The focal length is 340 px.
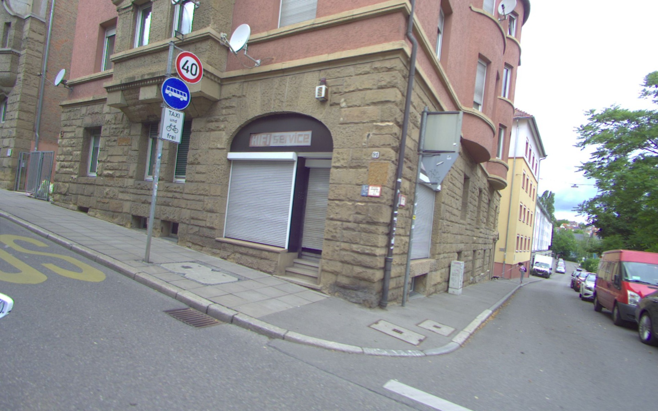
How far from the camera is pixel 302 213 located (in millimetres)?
7796

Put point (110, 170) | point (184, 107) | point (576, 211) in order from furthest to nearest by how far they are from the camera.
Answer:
1. point (576, 211)
2. point (110, 170)
3. point (184, 107)

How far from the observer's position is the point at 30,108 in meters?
16.2

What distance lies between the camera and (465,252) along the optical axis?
13912mm

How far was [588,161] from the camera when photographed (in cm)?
1635

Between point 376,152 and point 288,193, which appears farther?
point 288,193

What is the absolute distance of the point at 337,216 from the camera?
22.0ft

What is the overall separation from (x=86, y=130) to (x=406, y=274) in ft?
40.7

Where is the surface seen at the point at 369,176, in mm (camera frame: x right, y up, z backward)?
(732, 705, -6415)

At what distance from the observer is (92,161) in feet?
41.2

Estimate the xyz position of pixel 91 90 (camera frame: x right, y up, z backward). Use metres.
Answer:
(-8.85, 4.43, -12.52)

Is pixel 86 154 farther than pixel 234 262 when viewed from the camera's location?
Yes

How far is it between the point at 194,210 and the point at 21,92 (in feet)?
45.9

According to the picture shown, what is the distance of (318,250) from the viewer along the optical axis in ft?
25.3

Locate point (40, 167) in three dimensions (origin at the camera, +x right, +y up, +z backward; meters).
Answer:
(-12.60, 1.98, -14.72)

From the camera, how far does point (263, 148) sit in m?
7.96

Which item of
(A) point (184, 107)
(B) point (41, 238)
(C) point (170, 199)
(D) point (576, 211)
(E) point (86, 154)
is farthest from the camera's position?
(D) point (576, 211)

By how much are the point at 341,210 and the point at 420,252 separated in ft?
11.3

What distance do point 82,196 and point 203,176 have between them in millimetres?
6470

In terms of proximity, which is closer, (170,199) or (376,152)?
(376,152)

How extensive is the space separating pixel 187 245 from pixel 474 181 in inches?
453

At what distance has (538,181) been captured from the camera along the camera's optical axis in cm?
4177

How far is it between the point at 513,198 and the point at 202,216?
2934 centimetres
